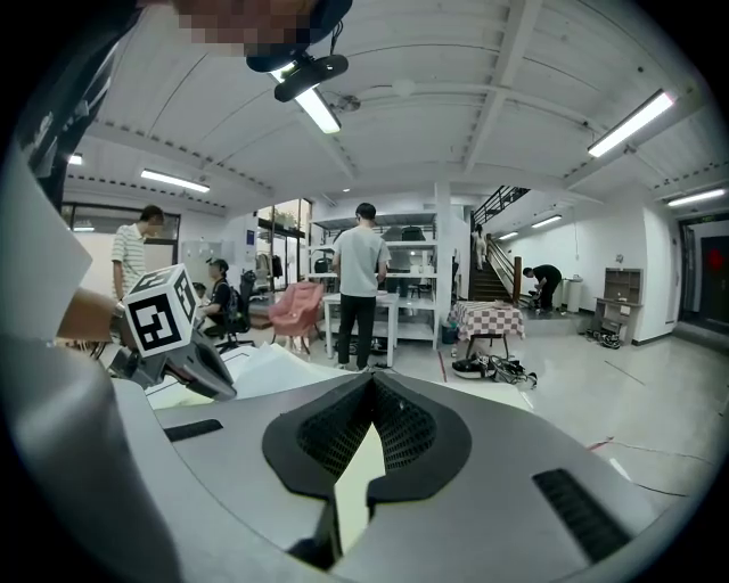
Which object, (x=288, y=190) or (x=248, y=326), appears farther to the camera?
(x=288, y=190)

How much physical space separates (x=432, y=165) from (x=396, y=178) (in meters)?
0.614

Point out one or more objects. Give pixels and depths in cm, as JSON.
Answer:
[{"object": "distant people", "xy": [363, 280], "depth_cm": 148.2}]

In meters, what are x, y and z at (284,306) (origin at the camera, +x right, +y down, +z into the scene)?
(-1.301, 0.226, 2.325)

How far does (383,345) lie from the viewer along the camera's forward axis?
2124 mm

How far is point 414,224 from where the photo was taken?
2.624 meters

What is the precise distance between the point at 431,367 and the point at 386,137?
9.537 feet

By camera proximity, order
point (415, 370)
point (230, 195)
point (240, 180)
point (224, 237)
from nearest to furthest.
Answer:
1. point (415, 370)
2. point (240, 180)
3. point (230, 195)
4. point (224, 237)

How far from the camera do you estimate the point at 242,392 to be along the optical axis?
0.668ft

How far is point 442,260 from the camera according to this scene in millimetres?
2274

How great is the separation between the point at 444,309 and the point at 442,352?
0.643 metres

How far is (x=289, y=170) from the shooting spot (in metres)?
2.469

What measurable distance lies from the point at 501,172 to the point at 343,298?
3.129 m

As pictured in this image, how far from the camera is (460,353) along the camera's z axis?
6.528 feet

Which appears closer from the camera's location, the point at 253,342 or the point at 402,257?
the point at 253,342

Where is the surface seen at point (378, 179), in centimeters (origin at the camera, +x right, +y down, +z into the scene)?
(8.3, -189.5, 260.4)

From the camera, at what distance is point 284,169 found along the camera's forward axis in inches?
94.57

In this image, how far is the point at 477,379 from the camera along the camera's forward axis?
1.429 m
